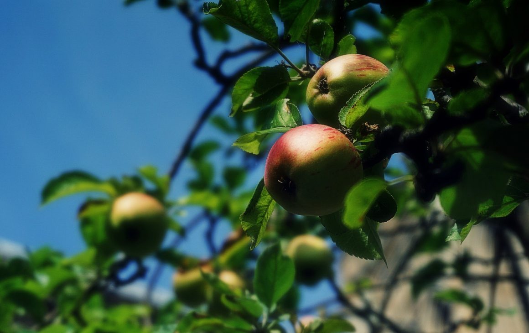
Euclidean distance the green leaf located at (415,64) to the apple located at (312,169): 0.12 m
sensor-to-dark shaded leaf located at (257,214) distance: 0.59 m
sensor-to-apple located at (312,169) distance: 0.54 m
the green leaf located at (415,64) camera distance: 0.46 m
camera range to the spot at pixel (511,27): 0.48 m
